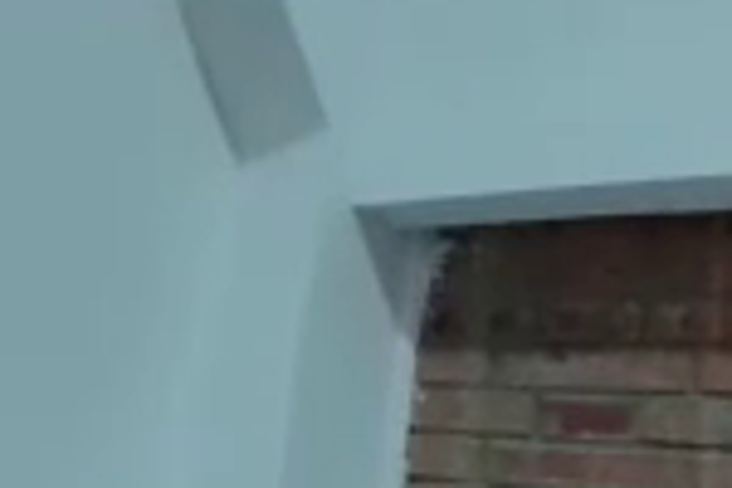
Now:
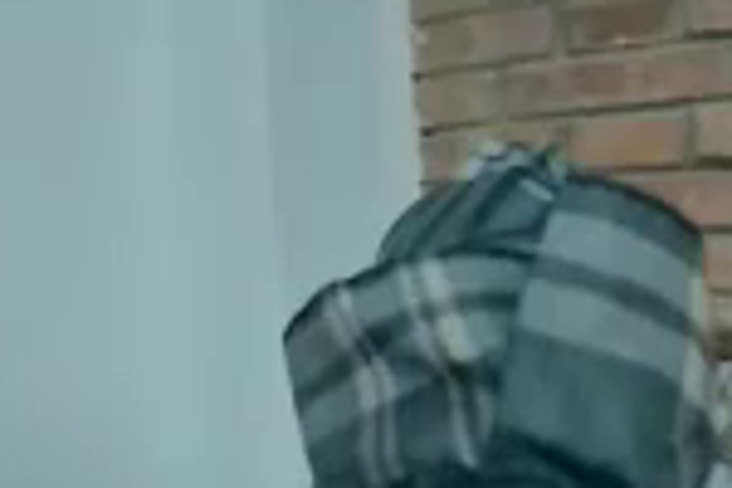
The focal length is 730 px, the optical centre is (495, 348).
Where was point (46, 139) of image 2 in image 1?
[90, 439]
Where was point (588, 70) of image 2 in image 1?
[556, 456]
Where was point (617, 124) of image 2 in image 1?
out of view
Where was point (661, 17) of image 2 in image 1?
[622, 421]
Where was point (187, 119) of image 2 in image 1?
[212, 442]
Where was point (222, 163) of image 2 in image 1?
out of view
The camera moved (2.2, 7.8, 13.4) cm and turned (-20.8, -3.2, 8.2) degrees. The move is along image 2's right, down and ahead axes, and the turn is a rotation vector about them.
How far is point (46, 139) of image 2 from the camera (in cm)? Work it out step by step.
Same point in image 1: (90, 439)
Lens distortion: too large to triangulate
Depth by eye ≈ 57.6 cm
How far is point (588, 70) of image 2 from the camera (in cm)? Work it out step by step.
Same point in image 1: (556, 456)
Lens distortion: too large to triangulate
Depth by eye ≈ 68.1 cm
